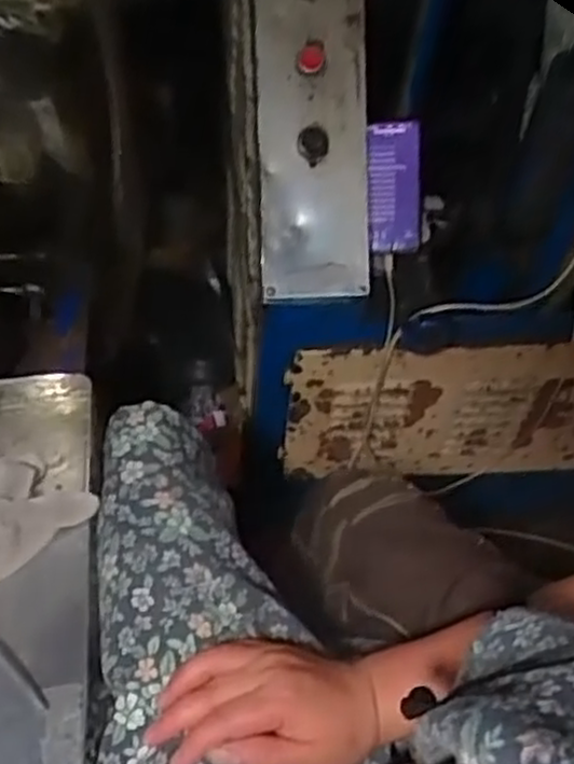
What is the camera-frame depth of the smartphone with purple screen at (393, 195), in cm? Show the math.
Edges: (392, 121), (394, 253)
Real size across the line of sight ~ 16.5 cm
Size in the image = sqrt((394 - 392)**2 + (253 - 121)**2) = 132 px
Focal length ~ 840 px
Depth = focal length * real size / size in the image = 840 * 16.5 / 132 = 105.0 cm
